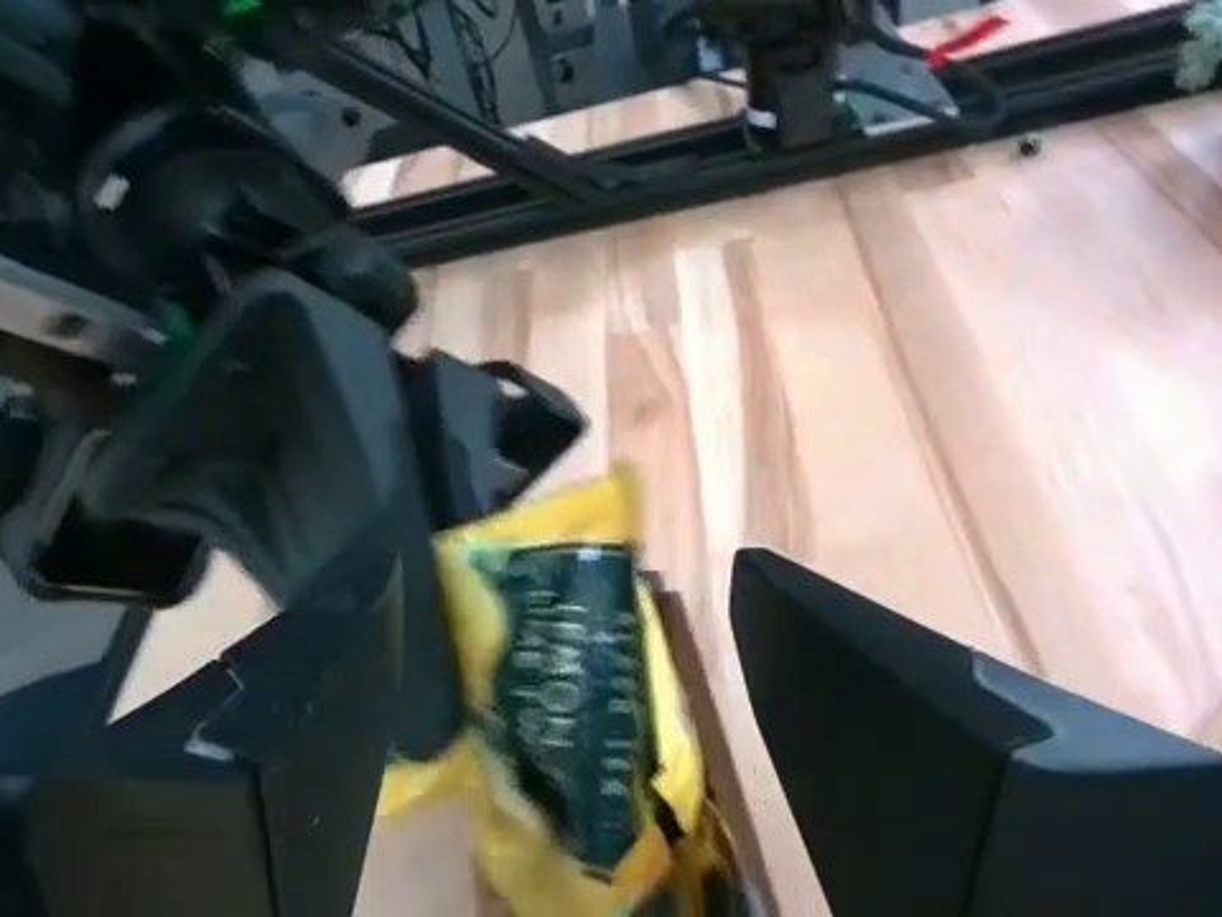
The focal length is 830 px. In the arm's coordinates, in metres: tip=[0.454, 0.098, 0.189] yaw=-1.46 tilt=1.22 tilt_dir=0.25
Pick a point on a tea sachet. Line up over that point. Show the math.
Tea sachet: pixel (556, 686)
Where the gripper would land: (601, 631)
Gap right in the picture ~ -0.008 m
Gap up in the picture ~ -0.005 m
Picture right, in the arm's axes = (cos(yaw), sin(yaw)) = (cos(-1.46), sin(-1.46)) = (0.111, -0.994)
Picture up, in the arm's axes = (-sin(yaw), cos(yaw)) = (0.994, 0.111)
Move = gap right * picture right + gap up * picture up = -0.008 * (0.111, -0.994) + (-0.005) * (0.994, 0.111) = (-0.006, 0.007) m
Goal = tip + move = (0.454, 0.098) + (-0.006, 0.007) = (0.448, 0.105) m
Length of the move = sqrt((-0.006)**2 + 0.007**2) = 0.009 m
Already lined up (within 0.02 m)? 0.009 < 0.02, so yes
